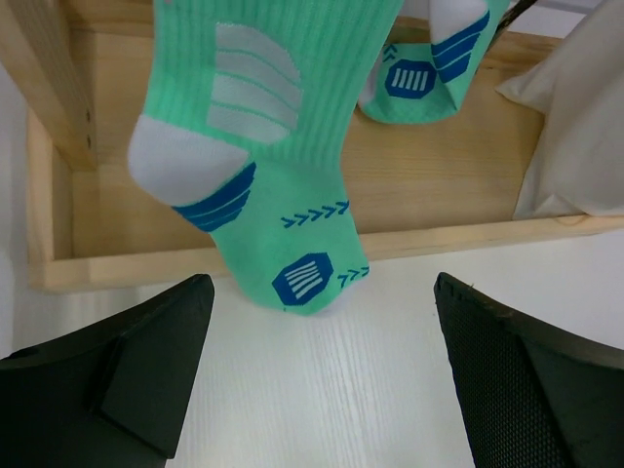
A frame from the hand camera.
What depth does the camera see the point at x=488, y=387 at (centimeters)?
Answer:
10.0 centimeters.
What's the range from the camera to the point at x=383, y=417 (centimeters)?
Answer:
32.5 centimeters.
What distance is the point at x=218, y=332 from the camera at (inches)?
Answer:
11.8 inches.
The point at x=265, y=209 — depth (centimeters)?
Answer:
21.7 centimeters.
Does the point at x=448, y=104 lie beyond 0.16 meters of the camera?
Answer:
Yep.
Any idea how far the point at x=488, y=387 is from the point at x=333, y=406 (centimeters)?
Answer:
23.9 centimeters.
